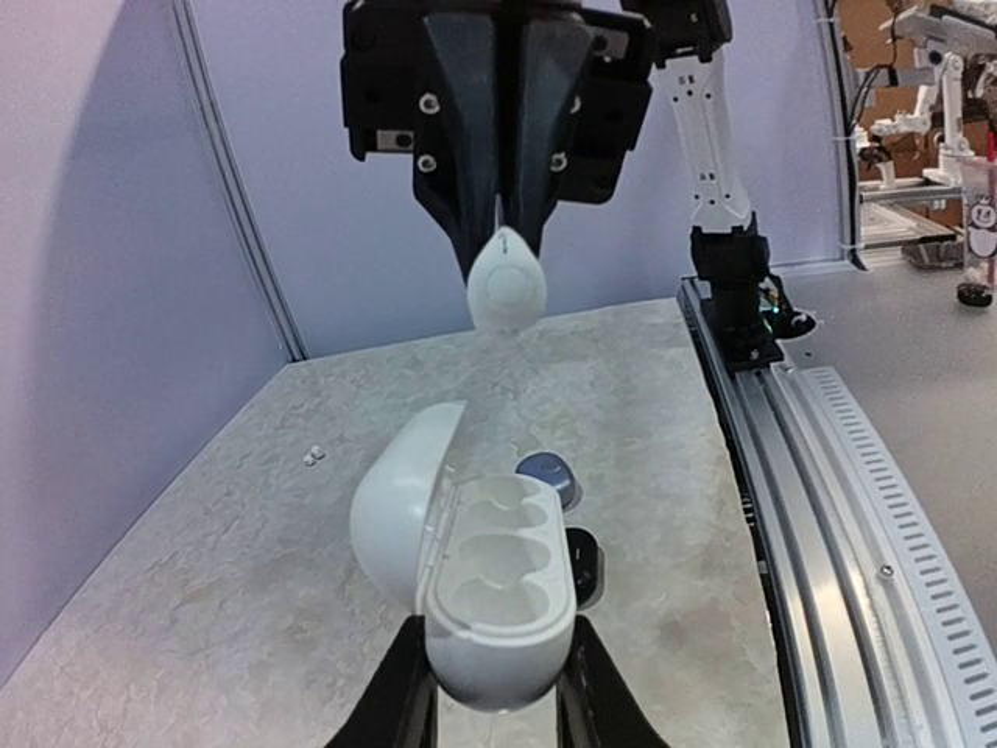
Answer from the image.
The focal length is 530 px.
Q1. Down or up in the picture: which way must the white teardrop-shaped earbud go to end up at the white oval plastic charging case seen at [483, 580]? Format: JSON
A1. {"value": "down"}

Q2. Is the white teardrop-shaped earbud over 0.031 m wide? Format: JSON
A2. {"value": false}

